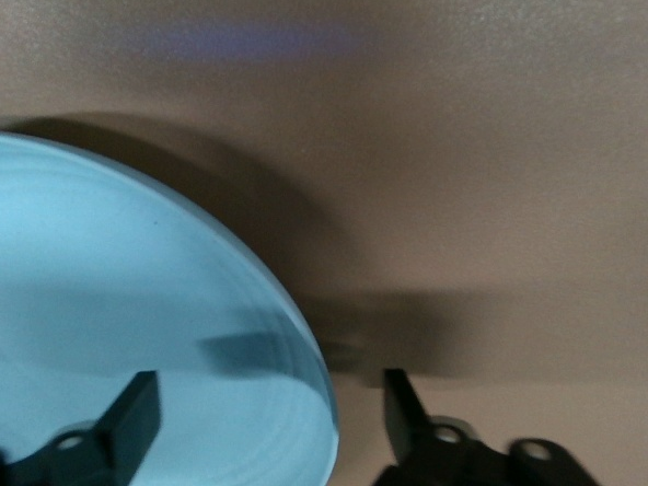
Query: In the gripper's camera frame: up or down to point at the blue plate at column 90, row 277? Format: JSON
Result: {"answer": "up"}
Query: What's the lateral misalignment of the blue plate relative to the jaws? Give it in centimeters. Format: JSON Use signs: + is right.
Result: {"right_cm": -6.4}
